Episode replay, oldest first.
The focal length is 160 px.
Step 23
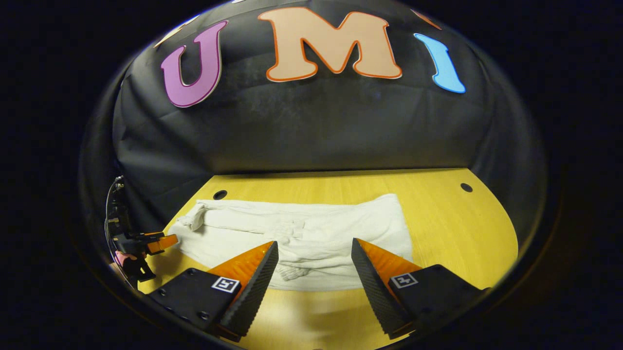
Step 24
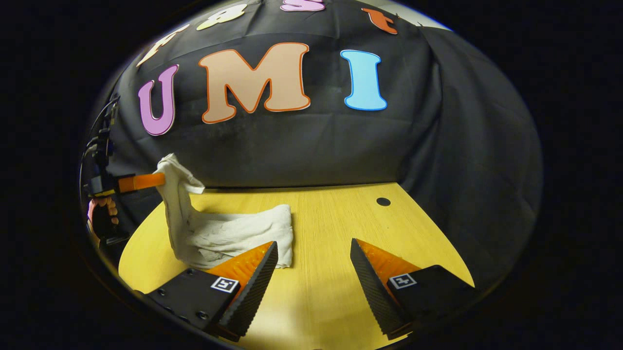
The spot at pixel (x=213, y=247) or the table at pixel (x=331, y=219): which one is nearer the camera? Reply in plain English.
The spot at pixel (x=213, y=247) is nearer.
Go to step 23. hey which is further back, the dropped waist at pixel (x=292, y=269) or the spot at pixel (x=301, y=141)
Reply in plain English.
That's the spot at pixel (x=301, y=141).
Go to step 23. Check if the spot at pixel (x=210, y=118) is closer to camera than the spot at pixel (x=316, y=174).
yes
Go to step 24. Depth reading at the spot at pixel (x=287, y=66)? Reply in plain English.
The depth is 36 cm.
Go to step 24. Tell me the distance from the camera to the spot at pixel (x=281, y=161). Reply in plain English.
About 54 cm.
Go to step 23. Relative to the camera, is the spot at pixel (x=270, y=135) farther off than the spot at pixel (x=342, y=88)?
yes
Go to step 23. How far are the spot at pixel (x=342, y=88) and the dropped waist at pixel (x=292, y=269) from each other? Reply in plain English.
I get 46 cm.
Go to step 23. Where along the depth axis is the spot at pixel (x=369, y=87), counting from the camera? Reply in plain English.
The camera is 31 cm from the spot at pixel (x=369, y=87).
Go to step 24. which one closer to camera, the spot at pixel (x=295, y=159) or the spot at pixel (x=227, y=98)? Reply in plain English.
Pretty sure it's the spot at pixel (x=227, y=98).
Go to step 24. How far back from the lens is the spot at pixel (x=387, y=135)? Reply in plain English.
52 cm from the camera.
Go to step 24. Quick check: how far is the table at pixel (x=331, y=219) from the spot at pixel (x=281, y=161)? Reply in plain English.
My estimate is 28 cm.
